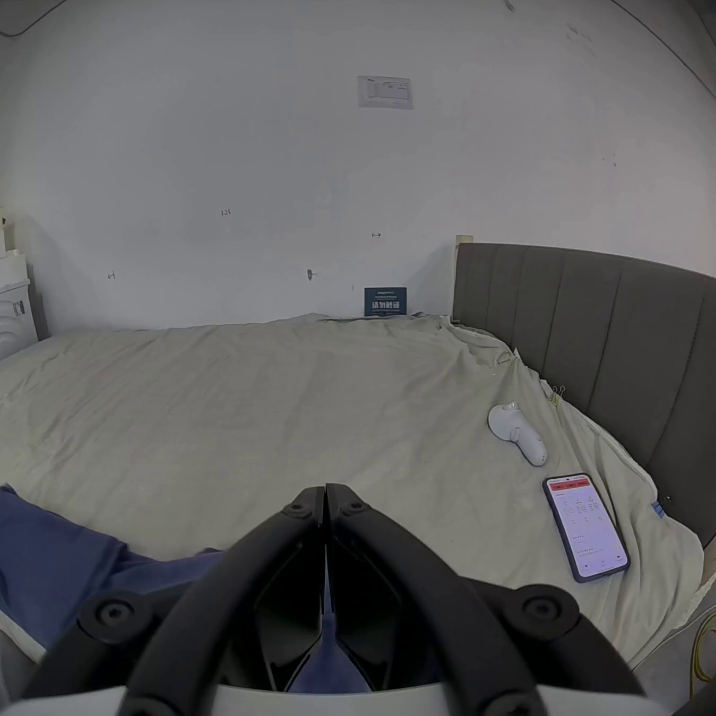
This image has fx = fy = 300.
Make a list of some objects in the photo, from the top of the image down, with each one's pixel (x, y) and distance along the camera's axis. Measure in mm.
dark blue sign: [378, 301], 1223 mm
white handheld controller: [507, 421], 419 mm

